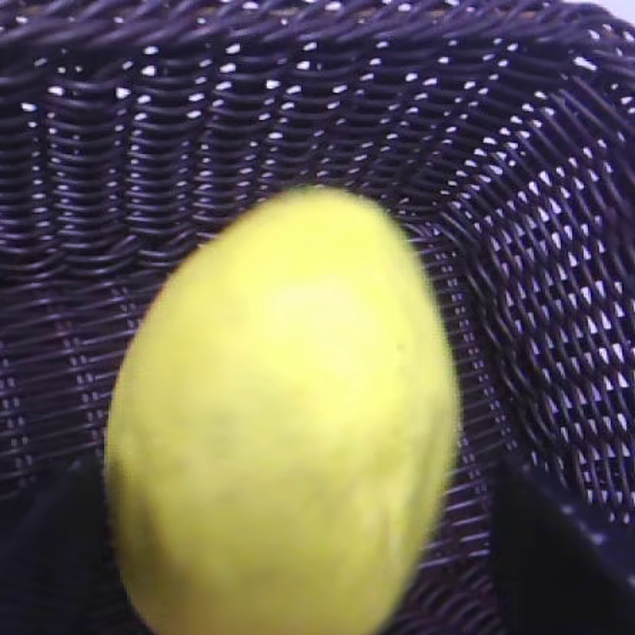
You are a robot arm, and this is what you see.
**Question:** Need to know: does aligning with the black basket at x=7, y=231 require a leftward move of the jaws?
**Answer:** Yes.

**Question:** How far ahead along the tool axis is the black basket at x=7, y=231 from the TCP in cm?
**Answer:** Approx. 11.4 cm.

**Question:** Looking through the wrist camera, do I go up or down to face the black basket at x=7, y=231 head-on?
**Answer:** Up.

